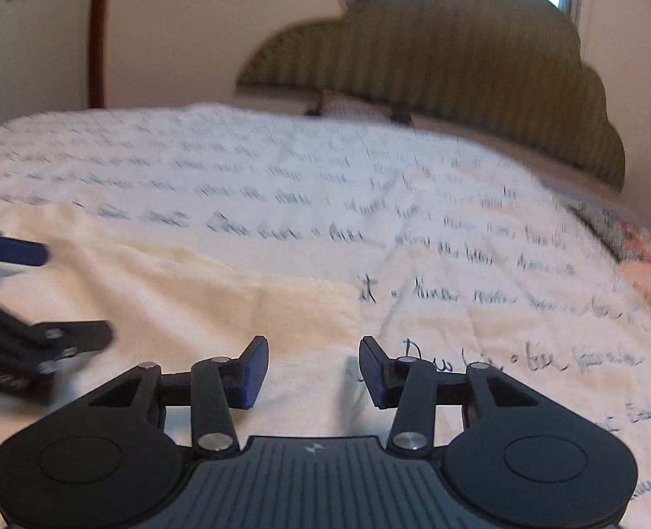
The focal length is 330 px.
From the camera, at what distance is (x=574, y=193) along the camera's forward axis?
81.0cm

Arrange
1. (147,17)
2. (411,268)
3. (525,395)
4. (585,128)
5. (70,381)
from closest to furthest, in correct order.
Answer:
(525,395) < (70,381) < (411,268) < (147,17) < (585,128)

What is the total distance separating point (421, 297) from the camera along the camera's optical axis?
23.7 centimetres

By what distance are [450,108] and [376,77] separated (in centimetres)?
34.3

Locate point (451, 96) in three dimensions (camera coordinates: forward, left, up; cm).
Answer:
(120.8, -53.6, 70.9)

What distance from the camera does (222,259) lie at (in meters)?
0.238

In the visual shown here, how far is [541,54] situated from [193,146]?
1515 millimetres

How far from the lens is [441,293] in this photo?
24.4 cm

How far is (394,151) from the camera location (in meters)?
0.524

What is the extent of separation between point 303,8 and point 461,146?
0.971m

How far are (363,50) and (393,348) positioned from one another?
1.302m

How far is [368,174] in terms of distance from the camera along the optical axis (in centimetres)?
41.3

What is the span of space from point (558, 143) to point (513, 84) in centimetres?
39.0

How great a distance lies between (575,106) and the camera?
1.132 metres

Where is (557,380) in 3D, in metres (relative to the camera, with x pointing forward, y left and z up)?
(0.187, -0.170, -0.083)

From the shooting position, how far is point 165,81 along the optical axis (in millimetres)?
1236

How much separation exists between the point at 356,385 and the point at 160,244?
181mm

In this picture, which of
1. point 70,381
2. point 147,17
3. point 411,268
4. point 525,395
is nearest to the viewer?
point 525,395

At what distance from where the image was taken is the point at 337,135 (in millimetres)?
552

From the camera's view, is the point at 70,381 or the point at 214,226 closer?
the point at 70,381

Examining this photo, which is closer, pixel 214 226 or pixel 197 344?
pixel 197 344

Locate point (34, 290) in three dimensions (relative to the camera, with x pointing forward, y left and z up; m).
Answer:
(0.158, 0.194, -0.017)
